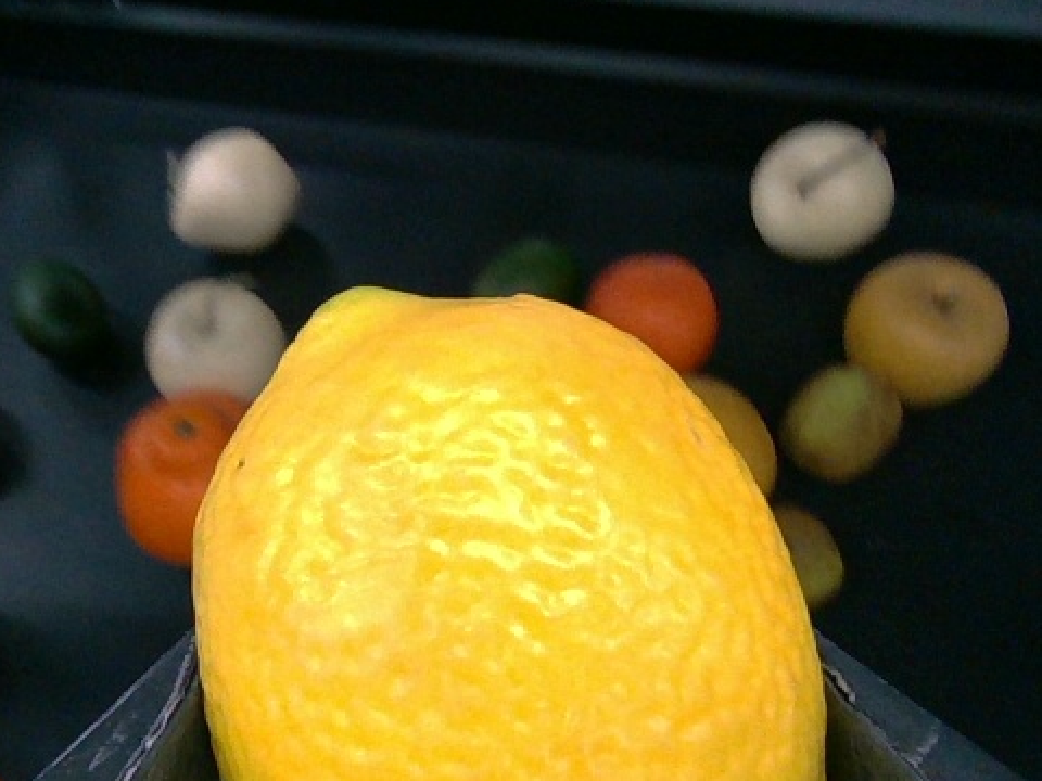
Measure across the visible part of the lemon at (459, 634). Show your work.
Physical size ≈ 6.0 cm
Edges: (195, 628), (814, 644)
Apparent size = √((814 - 195)² + (644 - 628)²) = 619 px
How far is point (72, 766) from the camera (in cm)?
7.2
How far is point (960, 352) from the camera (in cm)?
48.5
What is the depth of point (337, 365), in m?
0.084
